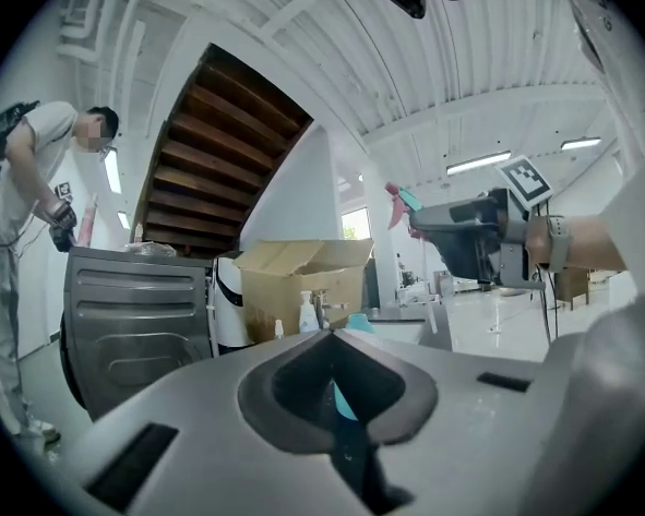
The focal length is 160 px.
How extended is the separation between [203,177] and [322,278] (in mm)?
1782

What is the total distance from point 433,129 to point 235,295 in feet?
9.898

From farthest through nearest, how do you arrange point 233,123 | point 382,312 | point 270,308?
point 233,123, point 382,312, point 270,308

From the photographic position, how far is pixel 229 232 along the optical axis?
2117mm

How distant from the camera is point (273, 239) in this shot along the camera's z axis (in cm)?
187.1

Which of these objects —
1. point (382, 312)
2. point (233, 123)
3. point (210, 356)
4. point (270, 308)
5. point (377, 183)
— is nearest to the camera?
point (210, 356)

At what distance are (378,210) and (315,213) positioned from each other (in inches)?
37.71

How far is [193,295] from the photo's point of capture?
505mm

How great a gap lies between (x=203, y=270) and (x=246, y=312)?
1.467 feet

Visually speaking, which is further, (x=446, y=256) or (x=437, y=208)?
(x=446, y=256)

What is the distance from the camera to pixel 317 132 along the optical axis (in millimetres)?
1587

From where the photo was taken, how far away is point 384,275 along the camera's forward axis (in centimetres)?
191.3

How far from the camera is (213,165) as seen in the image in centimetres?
136.2

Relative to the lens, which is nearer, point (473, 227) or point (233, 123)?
point (473, 227)

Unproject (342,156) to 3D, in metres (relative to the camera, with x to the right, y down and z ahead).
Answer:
(0.257, -1.363, 1.971)

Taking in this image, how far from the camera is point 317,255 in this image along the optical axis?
4.262 ft

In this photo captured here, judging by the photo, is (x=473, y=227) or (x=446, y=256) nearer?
(x=473, y=227)

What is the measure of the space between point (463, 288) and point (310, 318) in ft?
20.222

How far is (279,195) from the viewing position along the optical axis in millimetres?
1863

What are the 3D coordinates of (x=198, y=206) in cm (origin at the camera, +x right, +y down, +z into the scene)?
(-144.3, -57.9, 160.0)

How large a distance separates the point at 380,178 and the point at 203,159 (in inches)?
87.37

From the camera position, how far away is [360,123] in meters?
1.689

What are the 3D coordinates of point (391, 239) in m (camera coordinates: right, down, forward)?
(0.833, -0.222, 1.890)
